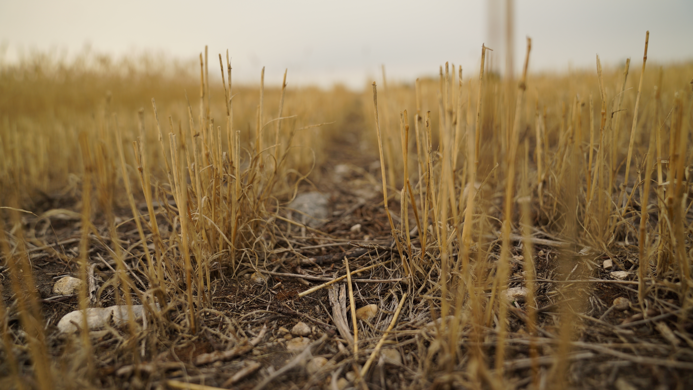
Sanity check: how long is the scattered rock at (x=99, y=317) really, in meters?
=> approx. 0.068 meters
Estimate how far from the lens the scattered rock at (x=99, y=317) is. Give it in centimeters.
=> approx. 32.4 centimeters
